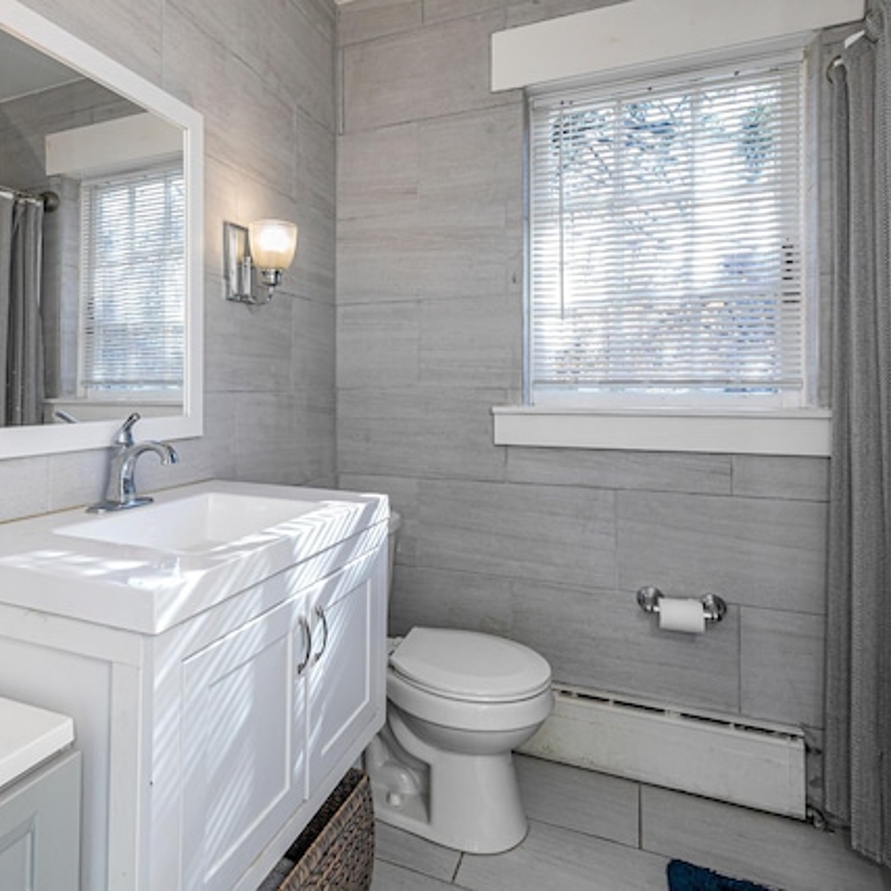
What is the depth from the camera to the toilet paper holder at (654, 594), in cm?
203.7
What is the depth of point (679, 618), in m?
1.995
